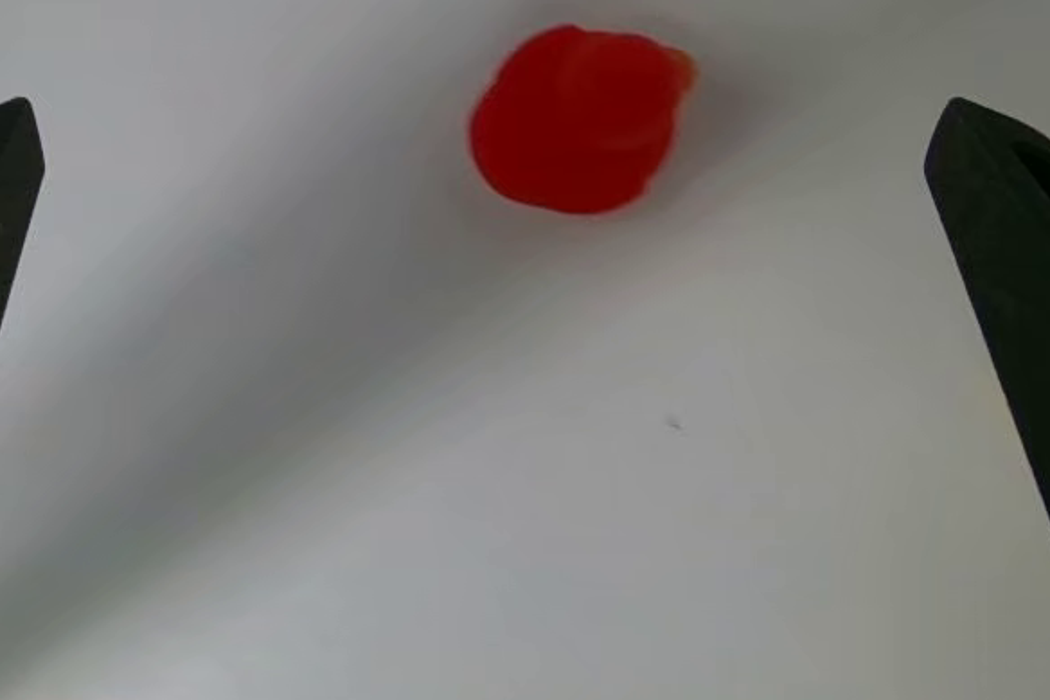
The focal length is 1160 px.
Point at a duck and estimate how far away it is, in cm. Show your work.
Pixel: (578, 121)
Edge pixels: (488, 88), (671, 149)
Size in the image = sqrt((671 - 488)^2 + (149 - 88)^2) = 193 px
Physical size: about 5.0 cm
Depth = focal length * physical size / size in the image = 1160 * 5.0 / 193 = 30.1 cm
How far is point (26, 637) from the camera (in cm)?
29.3
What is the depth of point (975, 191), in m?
0.116
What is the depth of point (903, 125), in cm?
31.2
